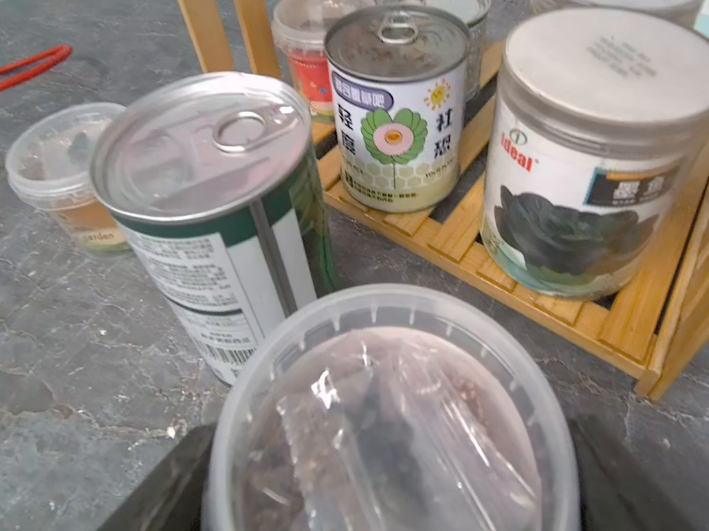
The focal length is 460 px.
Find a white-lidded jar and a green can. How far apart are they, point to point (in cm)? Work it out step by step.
White-lidded jar: at (615, 86), depth ≈ 17.1 cm
Green can: at (202, 166), depth ≈ 15.9 cm
Offset across the image ≈ 15.0 cm
Depth offset = 17.1 - 15.9 = 1.2 cm
Distance = √(offset across the image² + depth offset²) = √(15.0² + 1.2²) = 15.0 cm
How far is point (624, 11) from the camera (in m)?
0.210
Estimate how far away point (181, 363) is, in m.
0.235
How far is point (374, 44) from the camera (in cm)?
24.0
